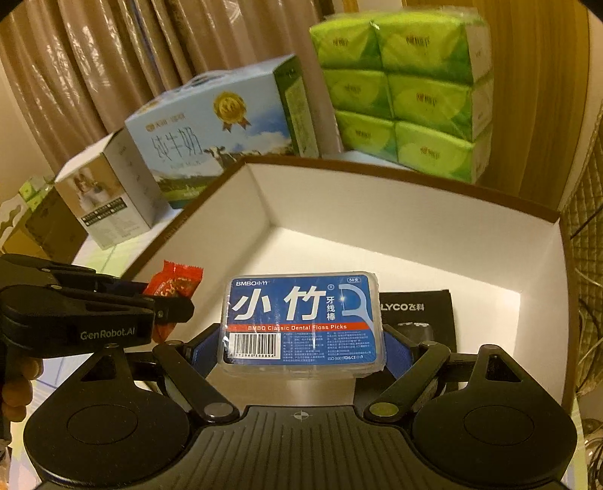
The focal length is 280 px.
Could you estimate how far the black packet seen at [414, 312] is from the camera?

Around 21.5 centimeters.

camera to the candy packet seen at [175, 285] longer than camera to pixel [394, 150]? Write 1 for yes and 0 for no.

0

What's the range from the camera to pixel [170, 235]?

Estimated at 25.8 centimeters.

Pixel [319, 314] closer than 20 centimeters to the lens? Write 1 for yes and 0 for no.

1

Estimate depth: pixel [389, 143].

Somewhere near 41.2 centimeters.

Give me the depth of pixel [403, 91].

It's roughly 31.9 centimeters from the lens.

